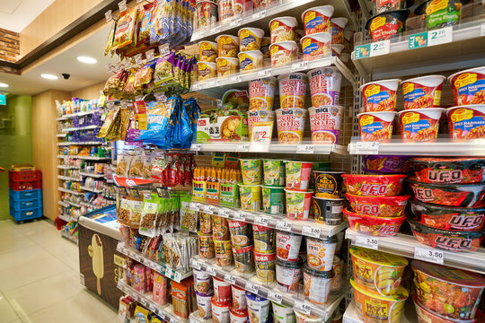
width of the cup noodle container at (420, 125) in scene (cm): 9
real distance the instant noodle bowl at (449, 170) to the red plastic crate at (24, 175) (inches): 181
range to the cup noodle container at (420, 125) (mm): 725
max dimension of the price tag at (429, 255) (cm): 7
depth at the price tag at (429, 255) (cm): 70
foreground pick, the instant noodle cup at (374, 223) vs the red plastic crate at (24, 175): instant noodle cup
